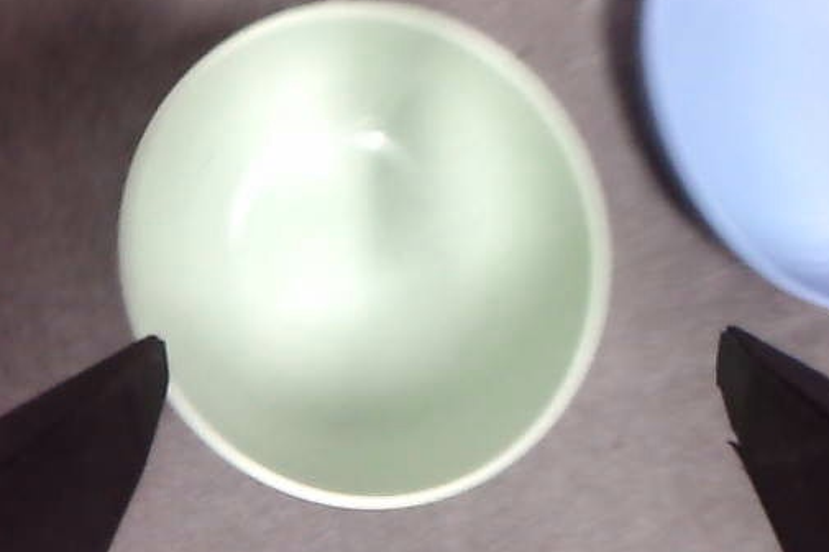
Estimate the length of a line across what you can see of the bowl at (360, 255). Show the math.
Physical size ≈ 13.8 cm
Edges: (364, 0), (364, 508)
Size in the image = 508 − 0 = 508 px
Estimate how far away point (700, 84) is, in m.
0.318
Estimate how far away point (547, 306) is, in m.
0.237
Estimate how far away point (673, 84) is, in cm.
30.9
